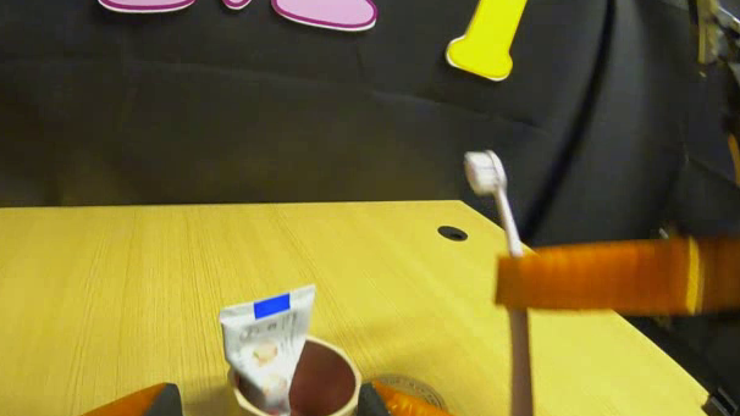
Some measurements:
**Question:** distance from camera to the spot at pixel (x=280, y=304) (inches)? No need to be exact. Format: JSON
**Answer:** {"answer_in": 6}

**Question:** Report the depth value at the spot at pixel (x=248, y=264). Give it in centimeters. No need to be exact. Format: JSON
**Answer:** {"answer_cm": 44}

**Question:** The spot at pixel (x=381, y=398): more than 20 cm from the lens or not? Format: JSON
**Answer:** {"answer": false}

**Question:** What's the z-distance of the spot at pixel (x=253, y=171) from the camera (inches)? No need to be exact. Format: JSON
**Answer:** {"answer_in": 21}

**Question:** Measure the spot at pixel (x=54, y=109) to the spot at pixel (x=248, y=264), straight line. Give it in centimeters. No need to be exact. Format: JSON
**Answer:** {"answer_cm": 33}

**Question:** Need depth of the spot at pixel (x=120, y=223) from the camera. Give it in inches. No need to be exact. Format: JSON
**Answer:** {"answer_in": 17}

